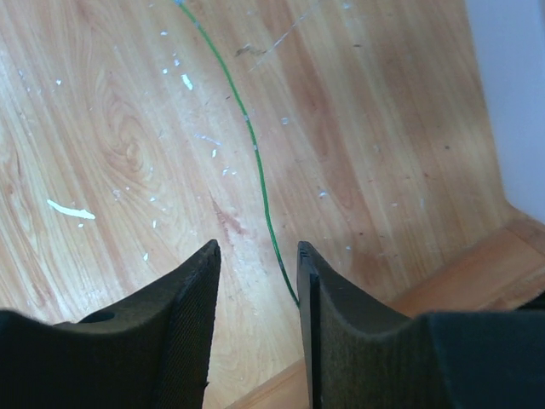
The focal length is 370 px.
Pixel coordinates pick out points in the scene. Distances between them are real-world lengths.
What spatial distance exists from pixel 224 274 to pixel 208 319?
0.08m

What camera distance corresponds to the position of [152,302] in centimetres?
8.5

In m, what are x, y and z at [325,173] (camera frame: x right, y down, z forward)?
(0.026, -0.015, 0.177)

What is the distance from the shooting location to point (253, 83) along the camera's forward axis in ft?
0.58

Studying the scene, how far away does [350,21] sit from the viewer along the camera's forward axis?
16.1 cm

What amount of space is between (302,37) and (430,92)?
0.06 m

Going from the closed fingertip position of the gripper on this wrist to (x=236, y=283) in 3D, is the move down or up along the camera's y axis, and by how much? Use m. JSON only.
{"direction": "down", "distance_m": 0.024}

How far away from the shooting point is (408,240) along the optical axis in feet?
0.57

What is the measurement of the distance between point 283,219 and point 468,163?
9.0cm

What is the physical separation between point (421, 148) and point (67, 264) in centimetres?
21.4

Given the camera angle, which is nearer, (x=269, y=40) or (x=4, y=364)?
(x=4, y=364)

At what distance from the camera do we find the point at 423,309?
5.95 inches

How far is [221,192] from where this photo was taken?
19.2cm

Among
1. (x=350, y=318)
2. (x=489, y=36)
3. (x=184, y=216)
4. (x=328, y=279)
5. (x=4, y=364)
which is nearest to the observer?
(x=4, y=364)

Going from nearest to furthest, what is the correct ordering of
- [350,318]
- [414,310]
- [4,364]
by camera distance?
[4,364], [350,318], [414,310]

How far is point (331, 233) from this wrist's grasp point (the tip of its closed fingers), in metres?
0.05

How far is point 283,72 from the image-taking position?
0.17 metres

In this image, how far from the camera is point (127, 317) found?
0.242 feet

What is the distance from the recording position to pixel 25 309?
0.24 m

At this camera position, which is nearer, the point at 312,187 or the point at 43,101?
the point at 312,187

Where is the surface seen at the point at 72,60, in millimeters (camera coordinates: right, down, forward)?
(-109, -79, 199)

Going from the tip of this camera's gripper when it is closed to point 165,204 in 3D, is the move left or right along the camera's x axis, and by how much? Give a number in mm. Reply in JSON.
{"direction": "left", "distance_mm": 54}

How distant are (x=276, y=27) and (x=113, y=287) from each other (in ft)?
0.57

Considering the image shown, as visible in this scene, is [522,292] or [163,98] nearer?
[522,292]

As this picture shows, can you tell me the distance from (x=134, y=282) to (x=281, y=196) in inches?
4.13

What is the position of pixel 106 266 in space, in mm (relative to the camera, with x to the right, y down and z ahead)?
(-100, 37, 220)

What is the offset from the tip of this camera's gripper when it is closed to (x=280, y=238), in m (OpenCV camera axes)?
(0.009, -0.001, 0.040)
